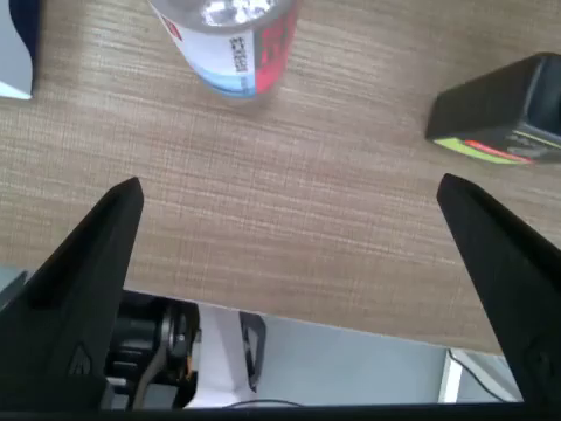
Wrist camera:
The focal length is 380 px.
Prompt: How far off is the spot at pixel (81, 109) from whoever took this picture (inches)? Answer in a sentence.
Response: It's about 9.7in away.

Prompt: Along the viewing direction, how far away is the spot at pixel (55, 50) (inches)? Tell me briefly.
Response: Estimated at 9.5in.

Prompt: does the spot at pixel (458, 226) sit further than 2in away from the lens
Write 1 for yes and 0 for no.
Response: 1

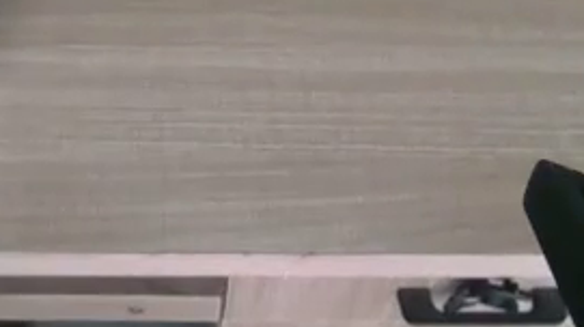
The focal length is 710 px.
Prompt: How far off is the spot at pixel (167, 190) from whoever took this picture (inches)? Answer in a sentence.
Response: It's about 14.3in away.

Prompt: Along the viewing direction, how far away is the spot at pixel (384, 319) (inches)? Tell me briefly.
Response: Estimated at 19.9in.

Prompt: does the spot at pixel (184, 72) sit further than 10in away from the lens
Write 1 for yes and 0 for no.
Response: 1

